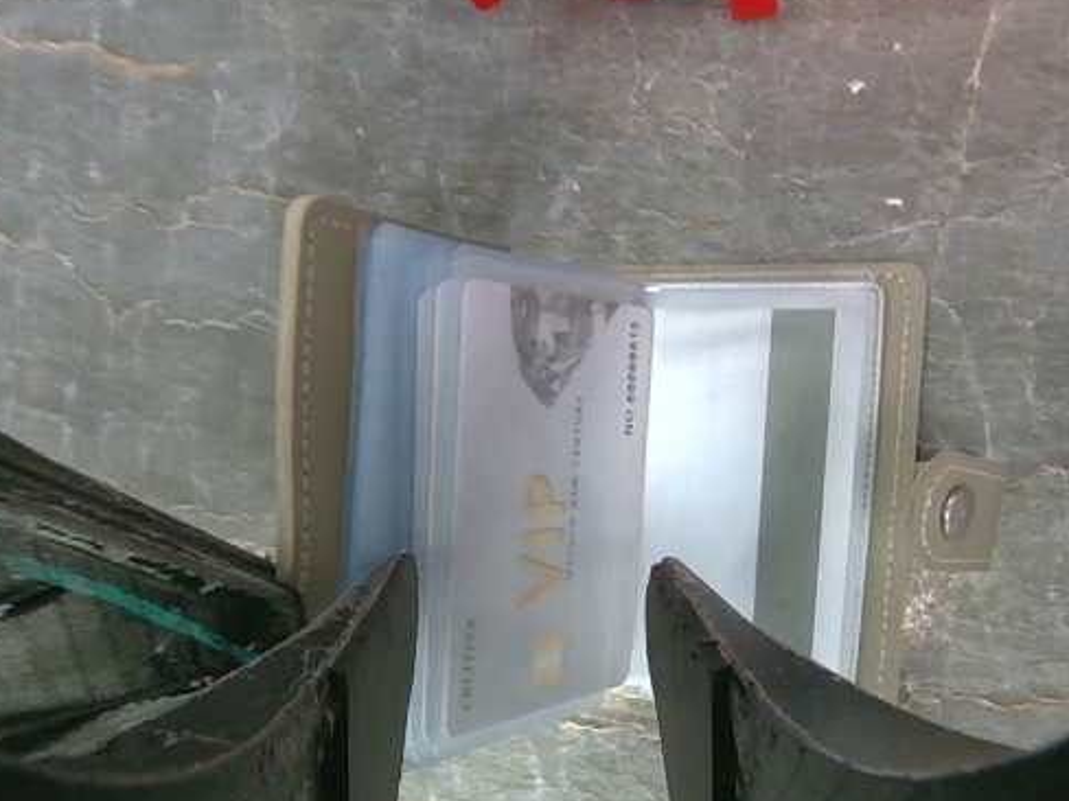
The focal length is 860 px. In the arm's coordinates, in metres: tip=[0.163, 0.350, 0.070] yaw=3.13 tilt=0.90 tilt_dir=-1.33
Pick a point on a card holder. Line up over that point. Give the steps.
Card holder: at (767, 476)
Spot straight below the gripper: (575, 557)
Offset right in the image ≈ 0.039 m
Offset up in the image ≈ 0.016 m
Image right, in the arm's axes = (cos(yaw), sin(yaw)) = (cos(3.13), sin(3.13)) = (-1.000, 0.012)
Image up, in the arm's axes = (-sin(yaw), cos(yaw)) = (-0.012, -1.000)
Move = offset right * image right + offset up * image up = 0.039 * (-1.000, 0.012) + 0.016 * (-0.012, -1.000) = (-0.039, -0.016) m
Goal = tip + move = (0.163, 0.350) + (-0.039, -0.016) = (0.124, 0.334) m
Distance to move = sqrt((-0.039)^2 + (-0.016)^2) = 0.042 m
Lined up before the move (within 0.02 m)? 0.042 >= 0.02, so no
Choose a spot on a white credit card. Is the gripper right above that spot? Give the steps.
White credit card: at (537, 476)
Spot straight below the gripper: (575, 557)
Offset right in the image ≈ -0.004 m
Offset up in the image ≈ 0.017 m
Image right, in the arm's axes = (cos(yaw), sin(yaw)) = (cos(3.13), sin(3.13)) = (-1.000, 0.012)
Image up, in the arm's axes = (-sin(yaw), cos(yaw)) = (-0.012, -1.000)
Move = offset right * image right + offset up * image up = -0.004 * (-1.000, 0.012) + 0.017 * (-0.012, -1.000) = (0.004, -0.017) m
Goal = tip + move = (0.163, 0.350) + (0.004, -0.017) = (0.167, 0.333) m
Distance to move = sqrt(0.004^2 + (-0.017)^2) = 0.017 m
Lined up (within 0.02 m)? 0.017 < 0.02, so yes
